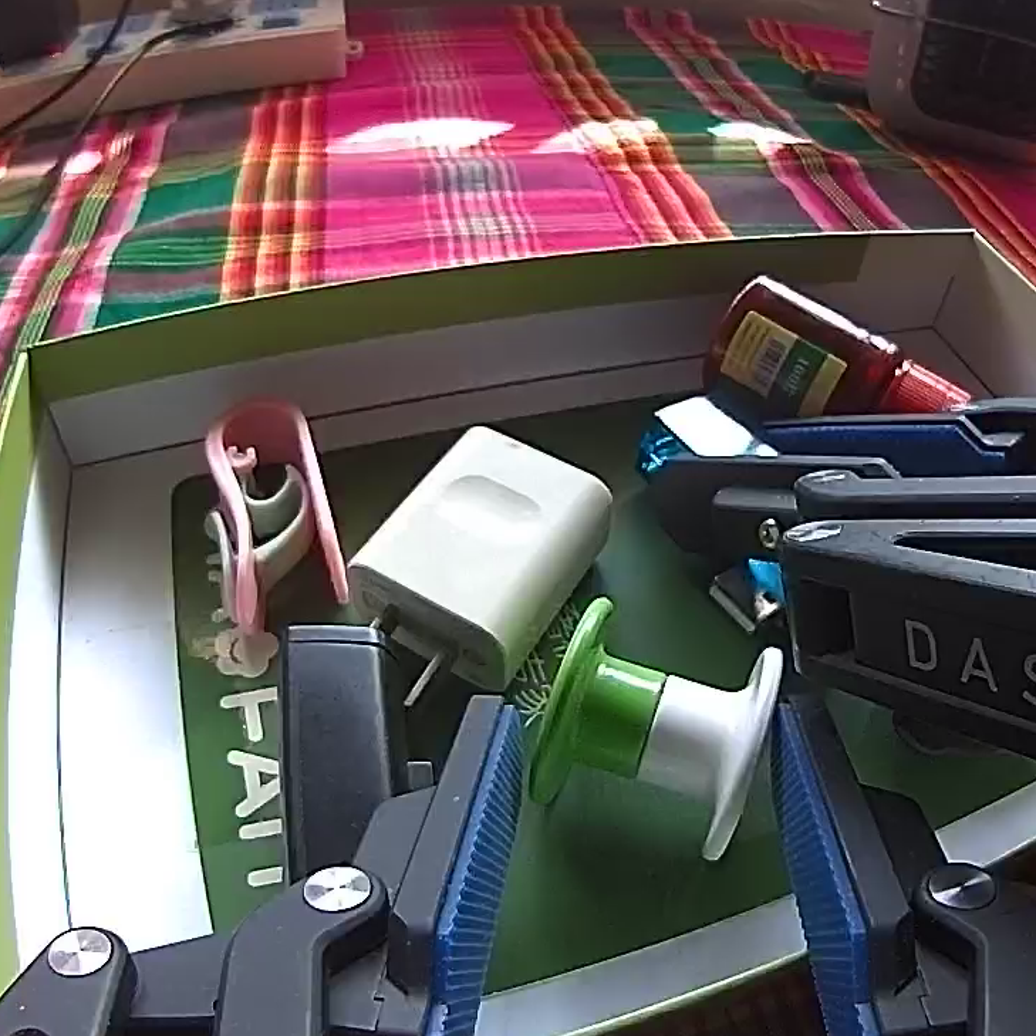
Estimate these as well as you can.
### With columns numbered from the left edge, is the column shift that would bring the box at pixel (115,719) to the centre negative or positive?
positive

### Which direction, left or right, would you tug the box at pixel (115,719) to get it nearer the middle of the image?
right

